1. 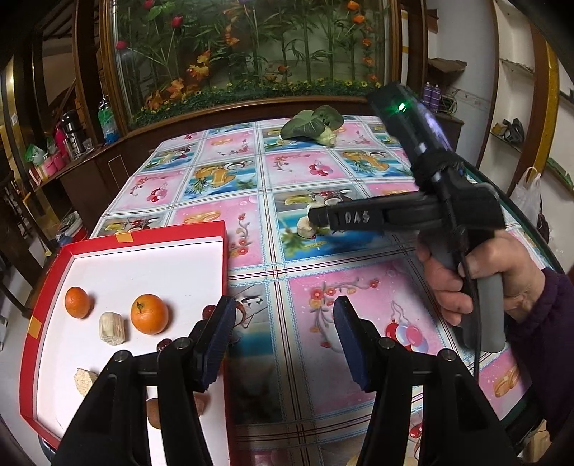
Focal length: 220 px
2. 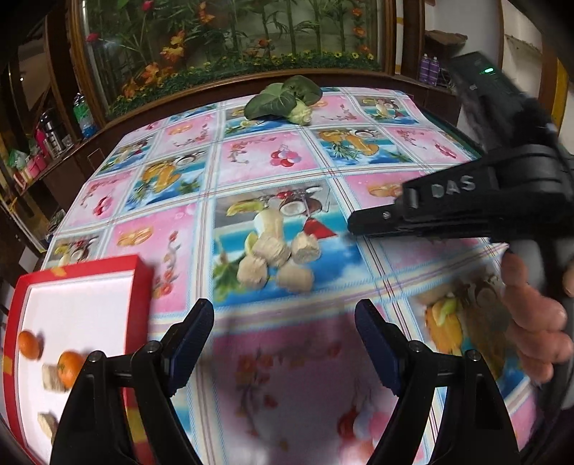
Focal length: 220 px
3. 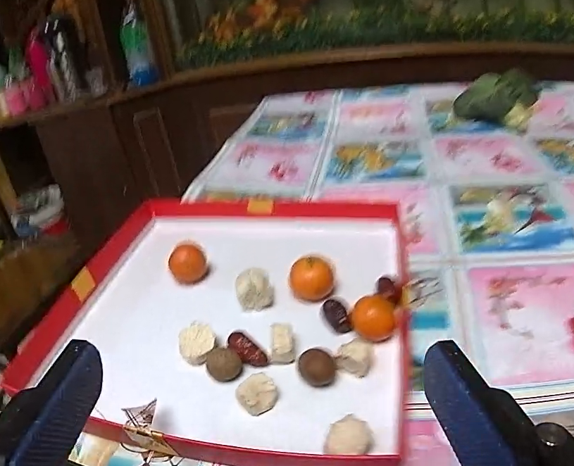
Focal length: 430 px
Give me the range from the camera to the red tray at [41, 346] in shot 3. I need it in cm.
27.5

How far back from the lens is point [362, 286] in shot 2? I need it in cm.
15.1

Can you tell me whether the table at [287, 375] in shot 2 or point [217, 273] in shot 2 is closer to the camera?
table at [287, 375] in shot 2

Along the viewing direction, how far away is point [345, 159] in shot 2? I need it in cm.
25.4

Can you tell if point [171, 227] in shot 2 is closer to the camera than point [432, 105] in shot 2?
Yes

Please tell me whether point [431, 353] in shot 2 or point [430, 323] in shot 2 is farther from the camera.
point [430, 323] in shot 2

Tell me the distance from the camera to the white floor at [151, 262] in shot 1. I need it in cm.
21.3

